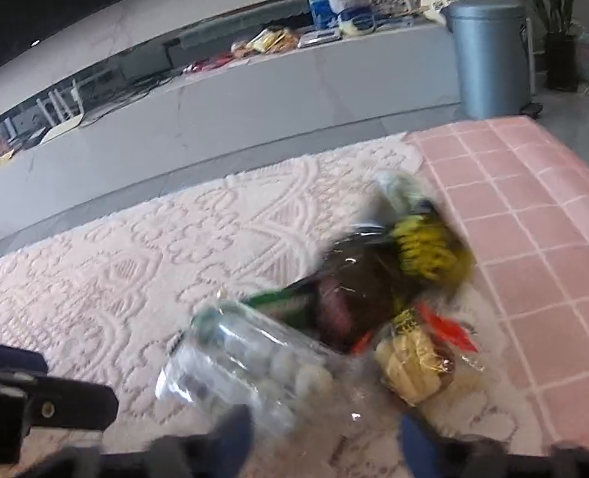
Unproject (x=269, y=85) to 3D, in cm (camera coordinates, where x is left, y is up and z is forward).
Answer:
(8.9, 52.8, 149.2)

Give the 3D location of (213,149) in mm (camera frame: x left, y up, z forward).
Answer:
(293, 329, 1623)

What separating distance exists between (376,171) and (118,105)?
147.1cm

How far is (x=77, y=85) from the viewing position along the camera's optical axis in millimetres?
1638

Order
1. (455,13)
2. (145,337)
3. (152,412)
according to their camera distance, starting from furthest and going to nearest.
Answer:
(455,13) → (145,337) → (152,412)

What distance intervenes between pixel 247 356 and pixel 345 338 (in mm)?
43

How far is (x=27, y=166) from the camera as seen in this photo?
1.603 m

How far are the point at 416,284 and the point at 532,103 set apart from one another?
1418 mm

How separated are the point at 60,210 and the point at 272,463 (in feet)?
6.024

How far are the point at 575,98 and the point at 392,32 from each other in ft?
2.341

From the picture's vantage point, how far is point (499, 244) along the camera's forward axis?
0.837 ft

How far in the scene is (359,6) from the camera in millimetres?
1439

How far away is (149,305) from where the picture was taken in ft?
0.993

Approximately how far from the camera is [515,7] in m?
1.128

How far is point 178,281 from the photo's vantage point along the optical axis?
318 millimetres

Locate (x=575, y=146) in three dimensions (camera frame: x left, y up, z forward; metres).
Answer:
(-0.798, 0.299, 1.115)

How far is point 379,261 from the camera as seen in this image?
19.8cm

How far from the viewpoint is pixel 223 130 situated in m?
1.581

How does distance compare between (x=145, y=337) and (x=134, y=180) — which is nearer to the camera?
(x=145, y=337)

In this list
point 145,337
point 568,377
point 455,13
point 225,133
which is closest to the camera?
point 568,377

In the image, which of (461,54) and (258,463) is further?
(461,54)

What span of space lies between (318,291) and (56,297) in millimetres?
267

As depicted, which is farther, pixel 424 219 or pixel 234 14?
pixel 234 14
